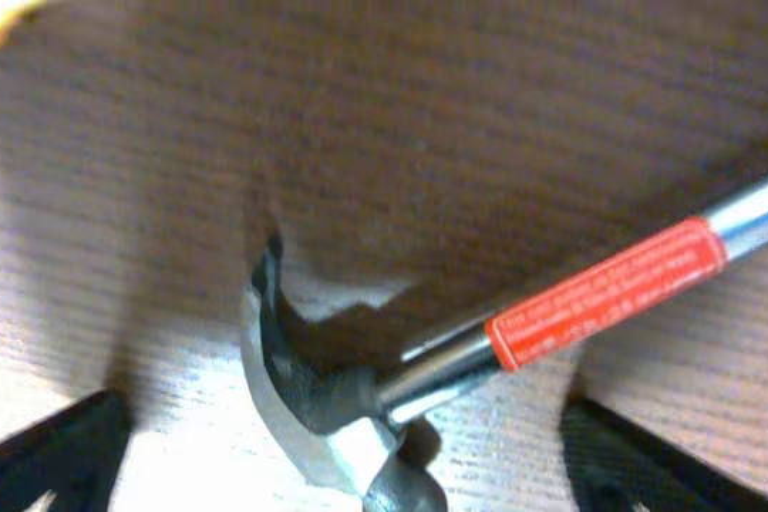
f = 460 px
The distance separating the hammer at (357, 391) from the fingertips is 18 mm.
